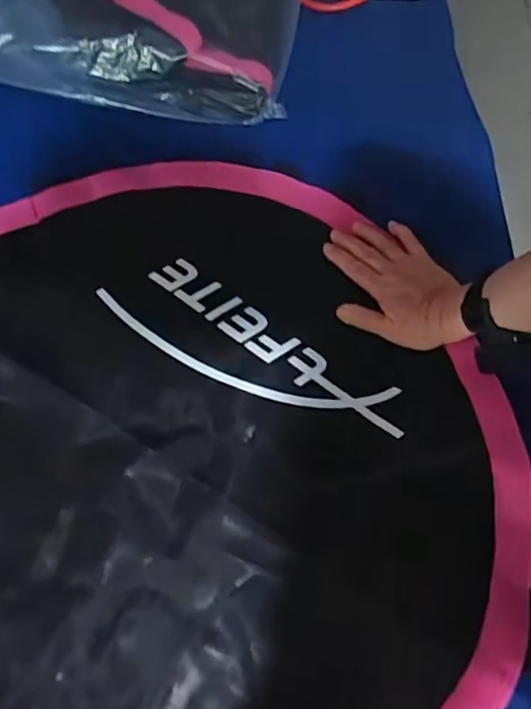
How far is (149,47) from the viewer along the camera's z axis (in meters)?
0.626

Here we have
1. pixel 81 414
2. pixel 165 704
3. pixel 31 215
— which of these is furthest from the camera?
pixel 31 215

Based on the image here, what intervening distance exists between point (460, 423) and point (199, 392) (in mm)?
275

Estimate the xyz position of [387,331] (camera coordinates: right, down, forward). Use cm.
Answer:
(13.2, -2.6, 59.3)

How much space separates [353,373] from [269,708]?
318mm

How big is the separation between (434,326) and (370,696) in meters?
0.347

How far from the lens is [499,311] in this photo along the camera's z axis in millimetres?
497

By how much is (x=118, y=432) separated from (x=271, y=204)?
321 millimetres

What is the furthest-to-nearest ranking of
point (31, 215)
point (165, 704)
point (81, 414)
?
point (31, 215) → point (81, 414) → point (165, 704)

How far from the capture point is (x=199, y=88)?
655 mm

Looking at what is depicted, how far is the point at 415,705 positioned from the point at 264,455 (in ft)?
0.821

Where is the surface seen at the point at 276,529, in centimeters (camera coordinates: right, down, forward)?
(1.0, 16.8, 55.2)

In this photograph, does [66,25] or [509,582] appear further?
[66,25]

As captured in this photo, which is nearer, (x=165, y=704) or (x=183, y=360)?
(x=165, y=704)

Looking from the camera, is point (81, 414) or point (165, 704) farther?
point (81, 414)

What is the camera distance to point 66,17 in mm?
658

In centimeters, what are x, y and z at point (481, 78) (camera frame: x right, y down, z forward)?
(58.9, -75.3, 144.0)

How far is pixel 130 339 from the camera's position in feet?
1.995

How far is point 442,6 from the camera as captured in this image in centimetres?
81.3

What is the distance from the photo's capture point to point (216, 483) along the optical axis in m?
0.562

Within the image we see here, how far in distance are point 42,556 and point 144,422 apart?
0.152m

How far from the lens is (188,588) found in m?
0.542

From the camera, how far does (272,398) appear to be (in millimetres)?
594
